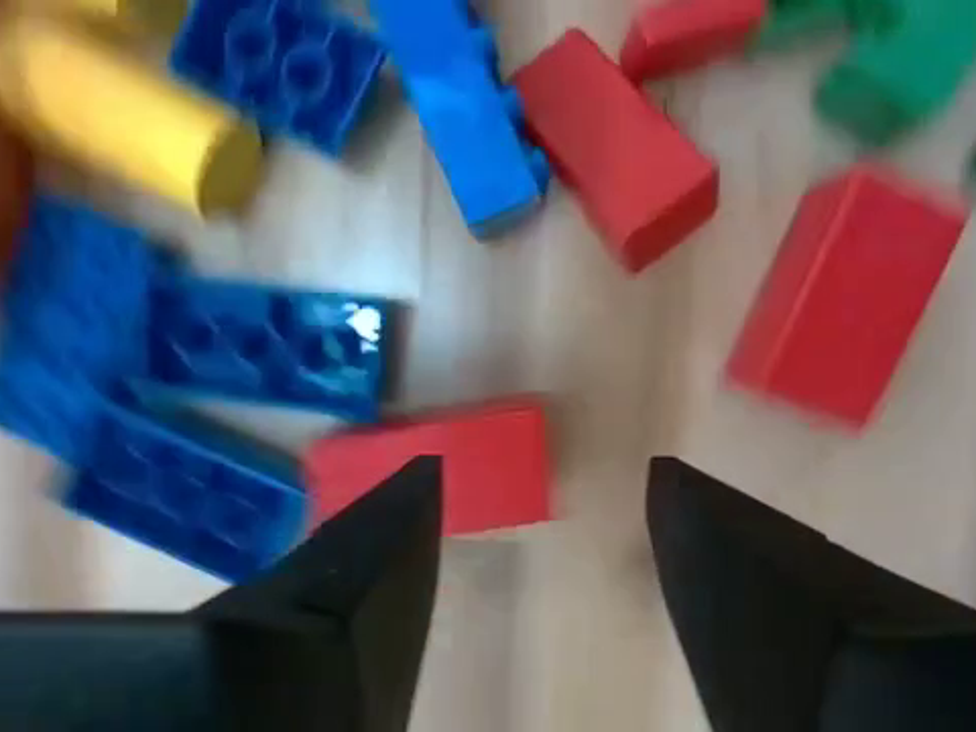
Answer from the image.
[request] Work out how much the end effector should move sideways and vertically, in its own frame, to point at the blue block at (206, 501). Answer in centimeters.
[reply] The gripper should go 8.7 centimeters left and 3.8 centimeters down.
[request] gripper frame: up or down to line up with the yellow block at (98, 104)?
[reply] Move the gripper up.
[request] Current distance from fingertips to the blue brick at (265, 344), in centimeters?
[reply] Around 9.8 centimeters to the blue brick at (265, 344).
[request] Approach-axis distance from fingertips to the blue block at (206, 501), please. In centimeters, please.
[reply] 5.8 centimeters from the fingertips.
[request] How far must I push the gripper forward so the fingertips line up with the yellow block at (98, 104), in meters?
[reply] 0.078 meters or so.
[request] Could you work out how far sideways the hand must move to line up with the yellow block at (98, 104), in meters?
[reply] 0.107 meters left, more or less.
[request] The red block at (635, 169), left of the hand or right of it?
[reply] That's right.
